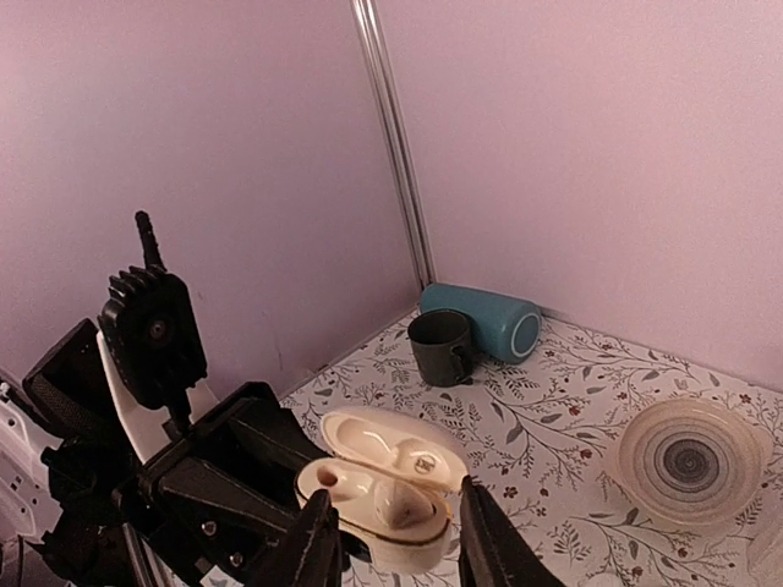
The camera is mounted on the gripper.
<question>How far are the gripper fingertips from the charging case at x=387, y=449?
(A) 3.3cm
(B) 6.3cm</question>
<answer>A</answer>
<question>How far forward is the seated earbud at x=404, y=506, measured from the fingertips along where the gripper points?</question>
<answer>0.9cm.</answer>
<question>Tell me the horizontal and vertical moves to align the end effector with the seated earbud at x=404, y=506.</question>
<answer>0.2cm to the right and 1.4cm down.</answer>
